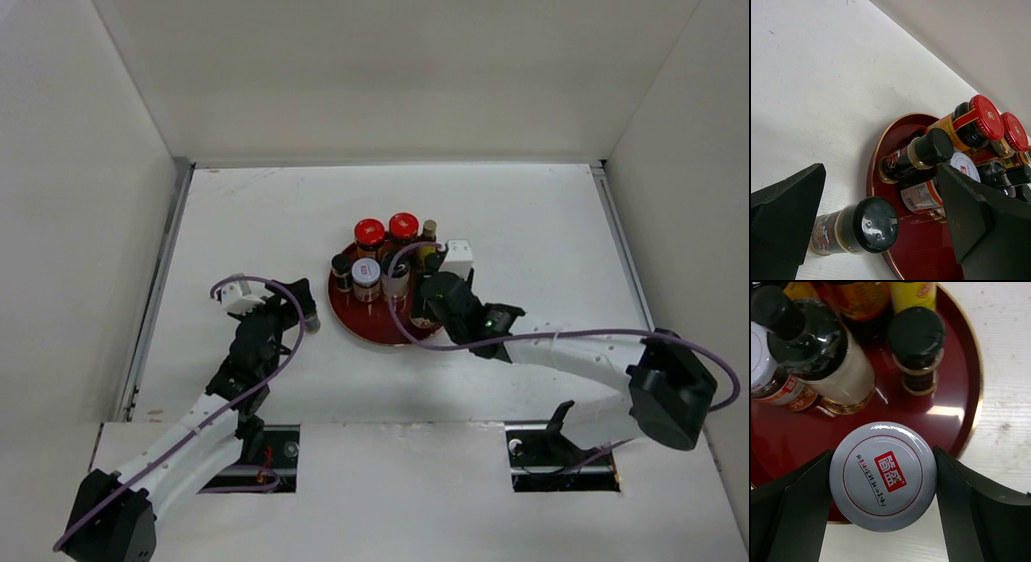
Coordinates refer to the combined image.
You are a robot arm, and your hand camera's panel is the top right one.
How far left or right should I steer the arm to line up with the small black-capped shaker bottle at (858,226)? left: 0.015 metres
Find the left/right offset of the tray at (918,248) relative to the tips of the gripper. right: 0.047 metres
